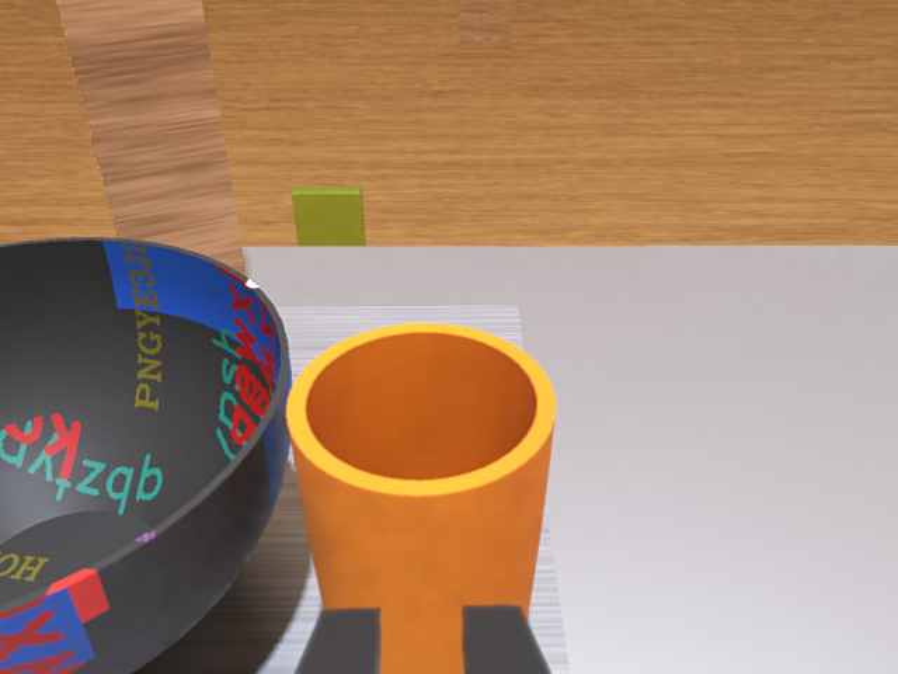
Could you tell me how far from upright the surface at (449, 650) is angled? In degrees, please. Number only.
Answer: 3
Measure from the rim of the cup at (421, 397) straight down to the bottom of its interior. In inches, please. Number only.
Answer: 3
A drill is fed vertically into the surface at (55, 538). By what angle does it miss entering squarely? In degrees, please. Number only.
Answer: 0
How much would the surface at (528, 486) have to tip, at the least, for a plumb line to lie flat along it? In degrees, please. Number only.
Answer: 1
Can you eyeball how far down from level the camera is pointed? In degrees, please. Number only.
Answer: 35
